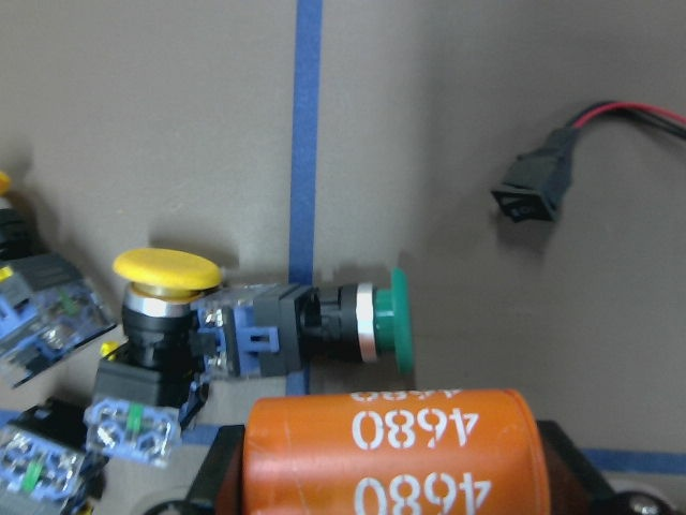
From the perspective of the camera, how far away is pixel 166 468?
22.1 cm

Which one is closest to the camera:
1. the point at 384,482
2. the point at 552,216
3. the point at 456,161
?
the point at 384,482

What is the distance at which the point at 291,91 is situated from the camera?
0.20 meters

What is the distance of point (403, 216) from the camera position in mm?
202

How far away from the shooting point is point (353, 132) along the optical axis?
0.654 feet

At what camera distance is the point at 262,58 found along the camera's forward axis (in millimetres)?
197

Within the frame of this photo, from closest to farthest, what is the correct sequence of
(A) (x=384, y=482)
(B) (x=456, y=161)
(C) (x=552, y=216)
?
(A) (x=384, y=482) < (C) (x=552, y=216) < (B) (x=456, y=161)

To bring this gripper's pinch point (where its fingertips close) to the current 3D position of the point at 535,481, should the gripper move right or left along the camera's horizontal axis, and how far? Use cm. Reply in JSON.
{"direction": "right", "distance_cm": 3.6}

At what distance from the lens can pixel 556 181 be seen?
0.585 ft

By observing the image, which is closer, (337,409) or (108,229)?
(337,409)

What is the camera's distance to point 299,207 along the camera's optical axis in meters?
0.20

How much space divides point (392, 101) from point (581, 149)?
7.7 cm

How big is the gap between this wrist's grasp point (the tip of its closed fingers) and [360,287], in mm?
51

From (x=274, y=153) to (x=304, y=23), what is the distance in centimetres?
5.2

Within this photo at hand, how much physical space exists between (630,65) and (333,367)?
0.553 feet

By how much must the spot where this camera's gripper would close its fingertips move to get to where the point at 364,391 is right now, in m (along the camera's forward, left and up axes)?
(0.052, 0.004, 0.001)

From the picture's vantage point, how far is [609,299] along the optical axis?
0.20 meters

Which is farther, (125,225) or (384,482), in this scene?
(125,225)

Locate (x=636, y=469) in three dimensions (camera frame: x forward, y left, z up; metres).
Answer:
(0.211, -0.124, -0.090)

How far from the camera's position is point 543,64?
194 millimetres

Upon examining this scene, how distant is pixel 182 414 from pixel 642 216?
7.82 inches

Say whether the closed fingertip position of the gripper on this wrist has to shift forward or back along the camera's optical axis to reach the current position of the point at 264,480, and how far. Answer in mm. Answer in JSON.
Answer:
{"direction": "back", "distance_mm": 31}

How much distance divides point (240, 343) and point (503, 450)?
0.303 ft

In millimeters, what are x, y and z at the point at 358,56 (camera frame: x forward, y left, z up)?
(196, -5, 80)

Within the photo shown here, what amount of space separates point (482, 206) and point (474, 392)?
0.269ft

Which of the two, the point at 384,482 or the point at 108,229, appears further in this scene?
the point at 108,229

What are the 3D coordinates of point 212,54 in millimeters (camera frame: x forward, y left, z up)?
(198, 53, 82)
